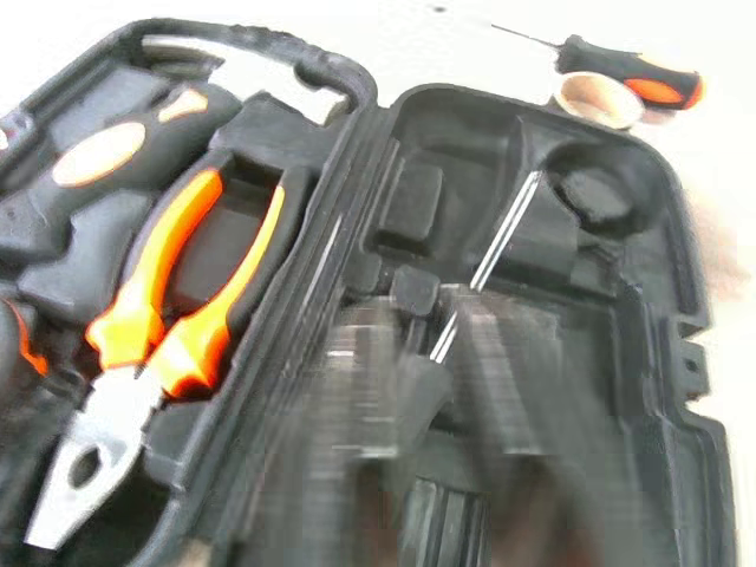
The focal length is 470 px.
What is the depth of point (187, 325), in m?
0.15
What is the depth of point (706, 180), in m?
0.26
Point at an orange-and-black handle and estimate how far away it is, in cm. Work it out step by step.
Position in the image: (663, 88)
Endpoints: (559, 52), (701, 98)
Apparent span = √((701 - 559)² + (98 - 52)²) = 149 px
True span ≈ 9.0 cm
Depth = focal length × true span / apparent span = 470 × 9.0 / 149 = 28.4 cm
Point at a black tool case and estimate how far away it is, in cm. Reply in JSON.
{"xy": [418, 177], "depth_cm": 20.7}
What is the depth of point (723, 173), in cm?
26.5
